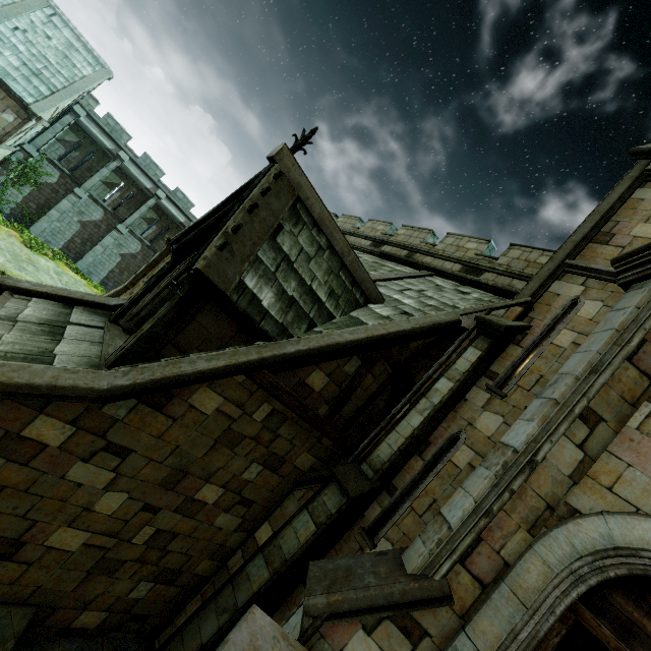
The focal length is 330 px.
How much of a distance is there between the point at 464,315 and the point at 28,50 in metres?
30.4

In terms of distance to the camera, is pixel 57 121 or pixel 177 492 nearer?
pixel 177 492

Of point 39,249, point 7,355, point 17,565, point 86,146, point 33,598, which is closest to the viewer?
point 7,355

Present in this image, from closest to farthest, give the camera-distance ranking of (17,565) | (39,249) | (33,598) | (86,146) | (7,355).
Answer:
(7,355)
(17,565)
(33,598)
(39,249)
(86,146)

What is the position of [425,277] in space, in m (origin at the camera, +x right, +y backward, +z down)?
(4.16, -13.50, -2.00)

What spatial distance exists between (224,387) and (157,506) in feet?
9.26

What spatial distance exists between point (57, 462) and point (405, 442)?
6.48 m

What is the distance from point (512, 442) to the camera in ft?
15.4

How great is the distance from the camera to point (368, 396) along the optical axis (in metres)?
8.59

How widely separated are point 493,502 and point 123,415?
5858 mm

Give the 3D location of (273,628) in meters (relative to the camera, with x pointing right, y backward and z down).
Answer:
(-0.59, -3.67, 3.42)

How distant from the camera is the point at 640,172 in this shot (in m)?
8.76

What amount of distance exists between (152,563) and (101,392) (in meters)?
4.55

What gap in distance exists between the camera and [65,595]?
20.4ft

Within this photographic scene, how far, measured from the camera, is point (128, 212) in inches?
1125

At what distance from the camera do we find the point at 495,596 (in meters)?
4.07

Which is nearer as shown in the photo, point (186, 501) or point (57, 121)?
point (186, 501)

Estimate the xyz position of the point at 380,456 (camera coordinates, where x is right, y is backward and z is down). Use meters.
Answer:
(1.27, -7.46, 3.00)

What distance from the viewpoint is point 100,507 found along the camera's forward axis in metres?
5.93

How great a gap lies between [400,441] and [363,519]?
74.9 inches

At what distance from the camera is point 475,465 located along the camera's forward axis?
6789 millimetres

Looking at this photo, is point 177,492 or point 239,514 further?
point 239,514

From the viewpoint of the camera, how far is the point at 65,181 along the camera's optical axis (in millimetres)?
25750
